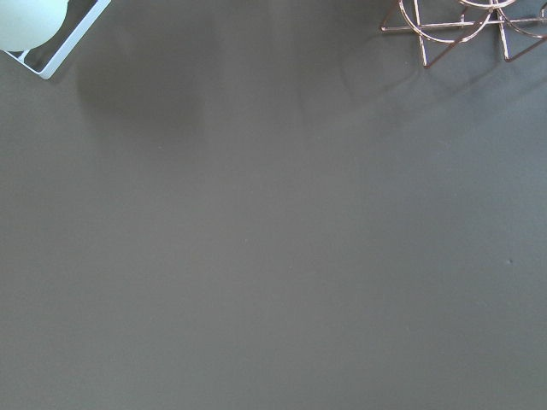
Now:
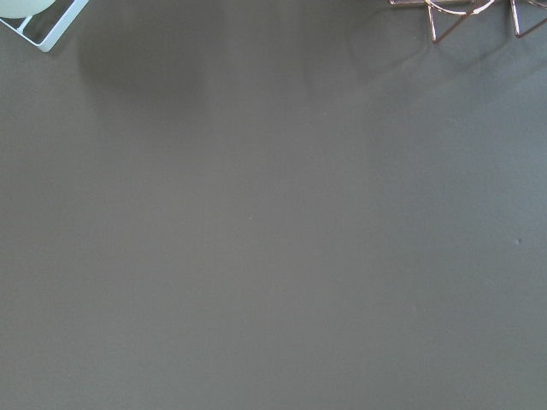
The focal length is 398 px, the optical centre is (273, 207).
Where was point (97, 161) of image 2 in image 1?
[96, 185]
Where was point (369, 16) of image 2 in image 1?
[361, 42]
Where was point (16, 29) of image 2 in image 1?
[17, 58]
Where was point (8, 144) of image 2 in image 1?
[9, 169]
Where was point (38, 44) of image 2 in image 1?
[39, 72]
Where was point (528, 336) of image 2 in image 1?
[522, 356]
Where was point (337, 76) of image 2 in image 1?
[330, 101]
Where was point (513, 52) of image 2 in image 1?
[502, 76]
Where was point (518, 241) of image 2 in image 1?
[510, 261]
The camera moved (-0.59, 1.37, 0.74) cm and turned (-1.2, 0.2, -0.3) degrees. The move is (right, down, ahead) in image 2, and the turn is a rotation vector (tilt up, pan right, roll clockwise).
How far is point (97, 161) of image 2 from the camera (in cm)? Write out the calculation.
Same point in image 1: (96, 185)
Lens distortion: small
Without the rotation = (96, 185) rotated by (1.2, -0.2, 0.3) degrees = (94, 176)
Disparity in y = 176 - 161 = 15 px
Pixels from centre = 176 - 207 = -31 px
Depth = (focal length * move down - pixels from centre * move ahead) / disparity = (398 * 1.37 - (-31) * 0.74) / 15 = (545.26 - (-22.94)) / 15 = 568.2 / 15 = 37.9 cm
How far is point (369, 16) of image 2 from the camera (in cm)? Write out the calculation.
Same point in image 1: (361, 42)
Lens distortion: small
Without the rotation = (361, 42) rotated by (1.2, -0.2, 0.3) degrees = (361, 33)
Disparity in y = 33 - 16 = 17 px
Pixels from centre = 33 - 207 = -174 px
Depth = (focal length * move down - pixels from centre * move ahead) / disparity = (398 * 1.37 - (-174) * 0.74) / 17 = (545.26 - (-128.76)) / 17 = 674.02 / 17 = 39.6 cm
